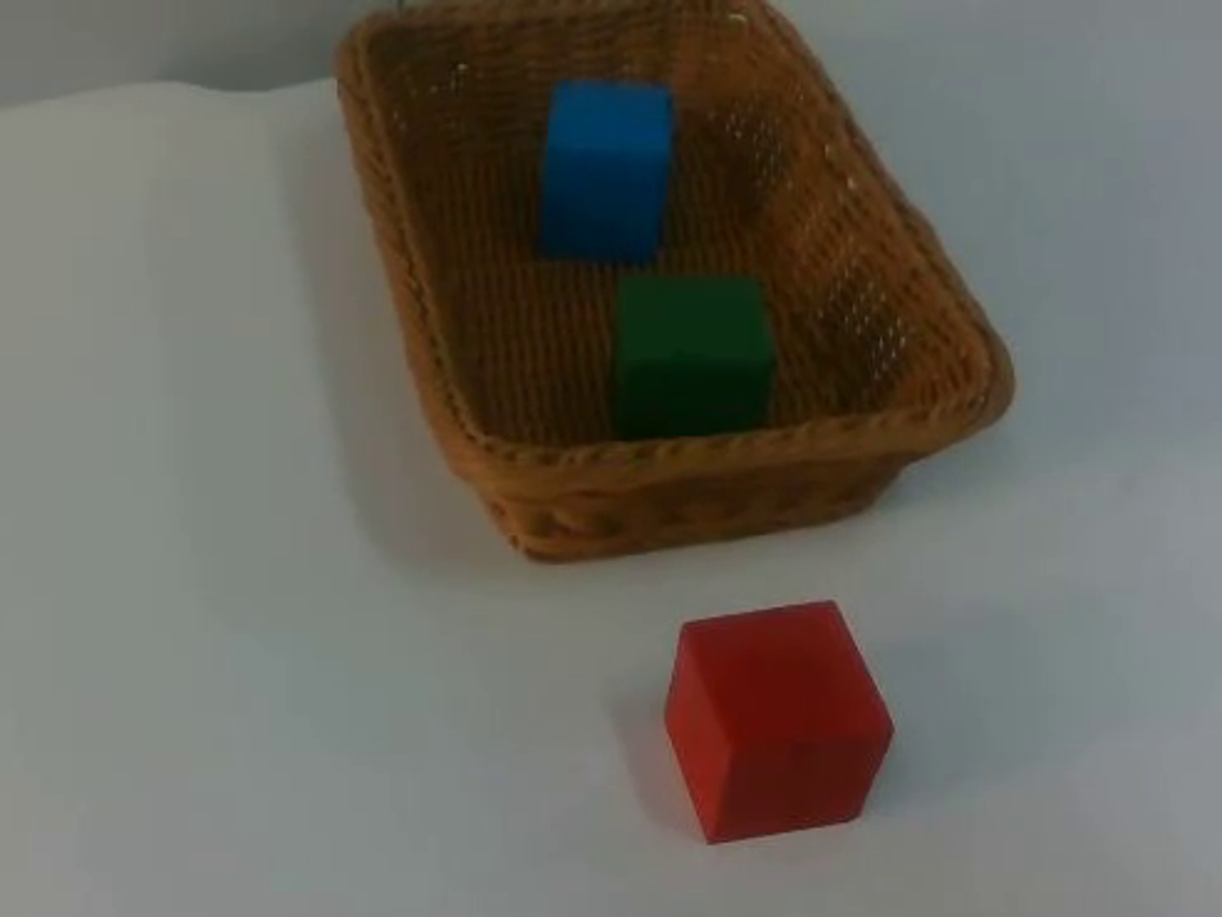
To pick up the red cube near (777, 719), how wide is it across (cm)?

6.8 centimeters

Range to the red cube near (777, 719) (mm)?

432 millimeters

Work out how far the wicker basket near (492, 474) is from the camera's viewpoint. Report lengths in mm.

474 millimeters

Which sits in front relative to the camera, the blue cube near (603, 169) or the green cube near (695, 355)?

the green cube

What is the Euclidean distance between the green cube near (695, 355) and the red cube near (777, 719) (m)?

0.142 meters

